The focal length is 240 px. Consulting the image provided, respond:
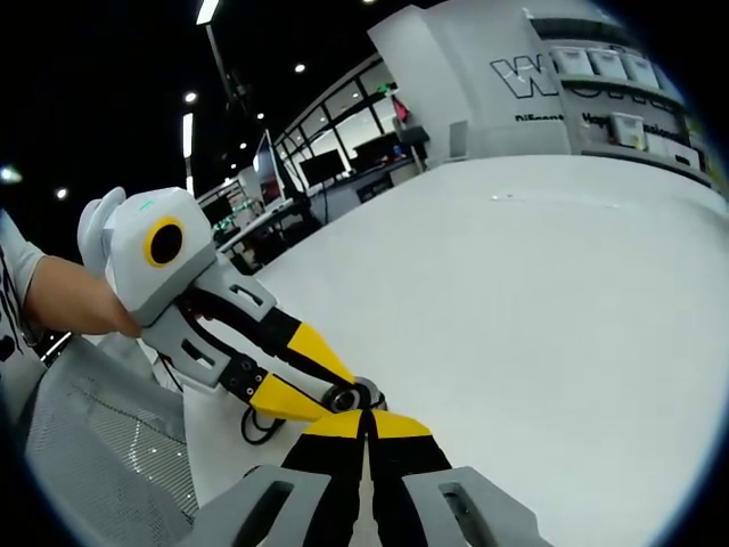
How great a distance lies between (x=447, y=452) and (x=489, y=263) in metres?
0.190

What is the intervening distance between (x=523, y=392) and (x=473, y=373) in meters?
0.037

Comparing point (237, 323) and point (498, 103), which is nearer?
point (237, 323)

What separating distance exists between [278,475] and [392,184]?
7.280 feet

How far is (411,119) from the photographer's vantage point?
195.7 cm

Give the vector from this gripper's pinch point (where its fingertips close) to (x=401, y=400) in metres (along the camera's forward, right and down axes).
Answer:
(0.018, 0.018, 0.009)

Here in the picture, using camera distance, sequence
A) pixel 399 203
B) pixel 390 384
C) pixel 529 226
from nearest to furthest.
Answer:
pixel 390 384 < pixel 529 226 < pixel 399 203

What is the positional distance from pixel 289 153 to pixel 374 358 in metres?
4.885

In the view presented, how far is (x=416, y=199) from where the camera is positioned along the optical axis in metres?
0.548

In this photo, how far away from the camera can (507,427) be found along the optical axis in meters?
0.099

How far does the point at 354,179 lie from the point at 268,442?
200.9 centimetres

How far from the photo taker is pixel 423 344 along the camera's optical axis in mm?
178

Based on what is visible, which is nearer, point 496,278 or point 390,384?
point 390,384

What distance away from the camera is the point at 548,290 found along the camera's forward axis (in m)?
0.163

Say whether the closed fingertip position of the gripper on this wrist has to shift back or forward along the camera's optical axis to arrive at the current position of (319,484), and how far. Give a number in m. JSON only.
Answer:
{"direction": "back", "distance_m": 0.077}

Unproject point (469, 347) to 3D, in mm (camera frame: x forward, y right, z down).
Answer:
(158, 73, 39)

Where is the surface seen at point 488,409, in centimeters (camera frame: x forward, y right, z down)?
(11.4, 6.9, 6.8)

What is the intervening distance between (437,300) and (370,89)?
364.3 centimetres

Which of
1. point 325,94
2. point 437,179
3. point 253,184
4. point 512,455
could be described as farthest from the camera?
point 253,184

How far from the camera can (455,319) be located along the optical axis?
0.609 feet

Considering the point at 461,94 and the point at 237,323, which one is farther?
the point at 461,94

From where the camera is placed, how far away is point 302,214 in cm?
77.4

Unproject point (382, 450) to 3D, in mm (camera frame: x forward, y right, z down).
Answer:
(70, 5, 55)

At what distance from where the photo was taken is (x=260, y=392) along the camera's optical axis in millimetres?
113

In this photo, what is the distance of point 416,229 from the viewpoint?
1.258ft

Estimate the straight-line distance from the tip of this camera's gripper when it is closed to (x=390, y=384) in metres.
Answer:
0.035

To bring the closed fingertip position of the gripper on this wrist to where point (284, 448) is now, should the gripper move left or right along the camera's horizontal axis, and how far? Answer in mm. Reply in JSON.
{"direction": "left", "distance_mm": 63}
